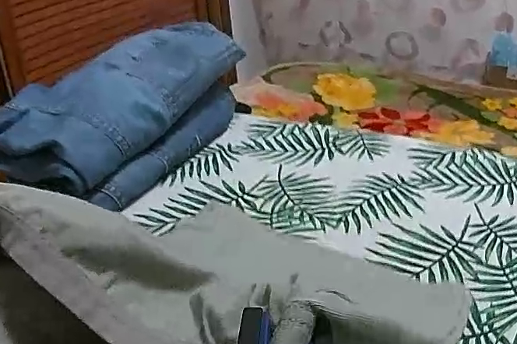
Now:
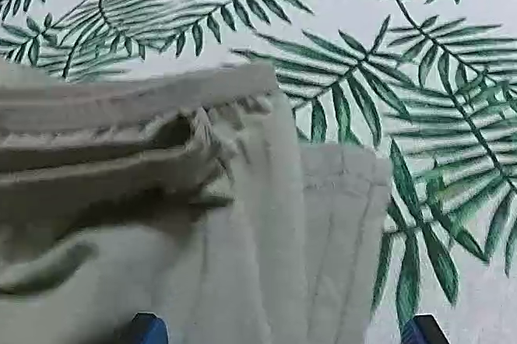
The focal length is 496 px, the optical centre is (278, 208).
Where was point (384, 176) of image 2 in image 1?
[466, 310]
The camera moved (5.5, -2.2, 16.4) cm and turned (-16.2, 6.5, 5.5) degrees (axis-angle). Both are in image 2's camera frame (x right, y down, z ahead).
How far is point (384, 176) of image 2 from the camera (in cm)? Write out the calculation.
Same point in image 1: (466, 310)
Lens distortion: too large to triangulate
Depth by eye ≈ 16.2 cm
